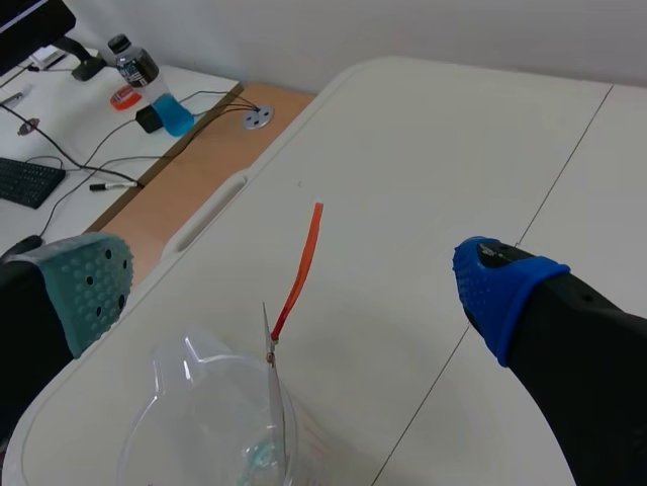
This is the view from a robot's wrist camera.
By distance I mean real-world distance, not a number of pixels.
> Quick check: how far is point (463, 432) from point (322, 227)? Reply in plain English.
From point (463, 432) to point (322, 227) it is 19.6 centimetres.
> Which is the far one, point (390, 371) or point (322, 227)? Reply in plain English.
Comparing point (322, 227) and point (390, 371), the more distant object is point (322, 227).
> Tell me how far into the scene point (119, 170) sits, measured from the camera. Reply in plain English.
The camera sees point (119, 170) at a depth of 89.0 centimetres.
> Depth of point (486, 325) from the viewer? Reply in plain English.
The estimated depth of point (486, 325) from the camera is 9.8 centimetres.
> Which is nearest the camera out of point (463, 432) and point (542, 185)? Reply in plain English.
Out of point (463, 432) and point (542, 185), closest to the camera is point (463, 432).
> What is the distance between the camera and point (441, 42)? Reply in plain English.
From where the picture was taken, point (441, 42) is about 56.9 centimetres away.
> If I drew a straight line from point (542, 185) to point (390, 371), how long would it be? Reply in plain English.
The Euclidean distance from point (542, 185) to point (390, 371) measures 19.0 centimetres.
